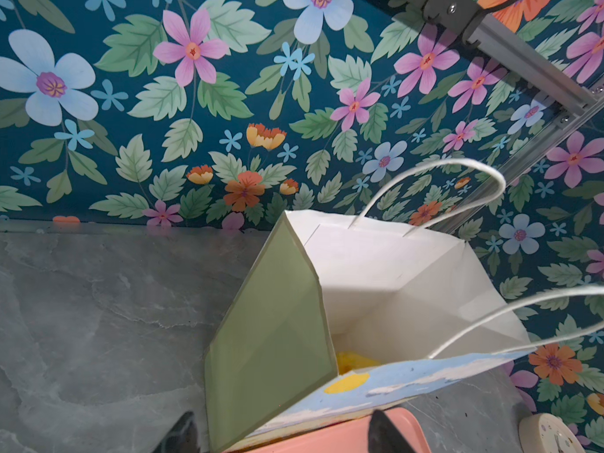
* **sideways alignment to the bag at (380,290):** right: 11.8 centimeters
* **approach-axis distance from the gripper tips to the bag at (380,290):** 24.0 centimeters
